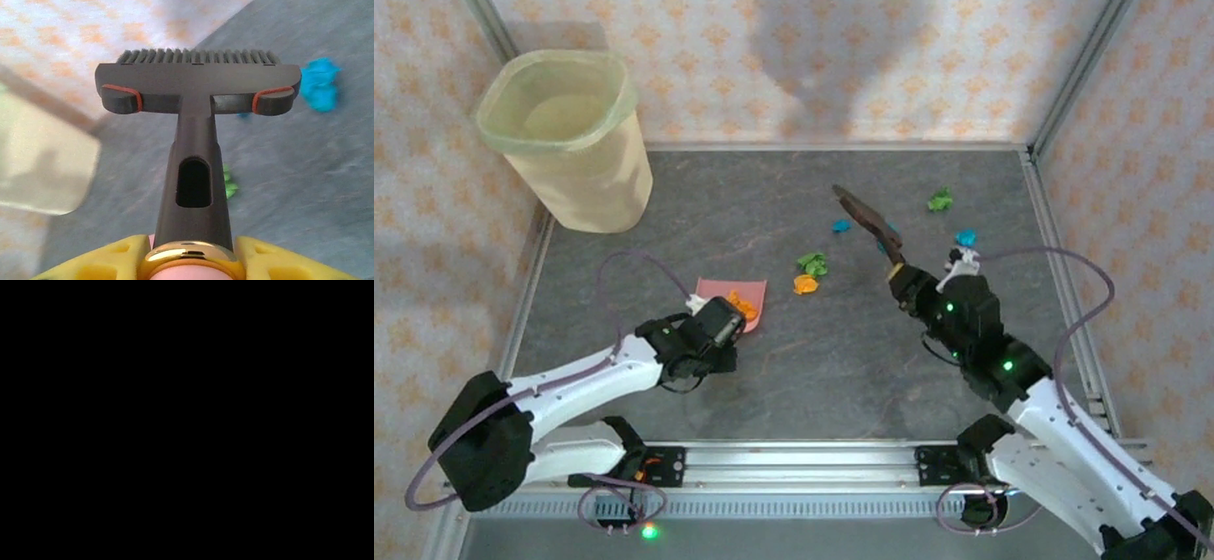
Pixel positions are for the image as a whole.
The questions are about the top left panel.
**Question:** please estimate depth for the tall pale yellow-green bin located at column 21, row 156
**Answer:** 572 millimetres.

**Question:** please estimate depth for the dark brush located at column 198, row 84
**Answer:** 182 millimetres.

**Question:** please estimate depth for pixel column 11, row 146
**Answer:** 560 millimetres.

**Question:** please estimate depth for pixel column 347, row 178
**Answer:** 259 millimetres.

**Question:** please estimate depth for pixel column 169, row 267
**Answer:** 70 millimetres.

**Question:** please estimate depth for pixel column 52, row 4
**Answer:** 565 millimetres.

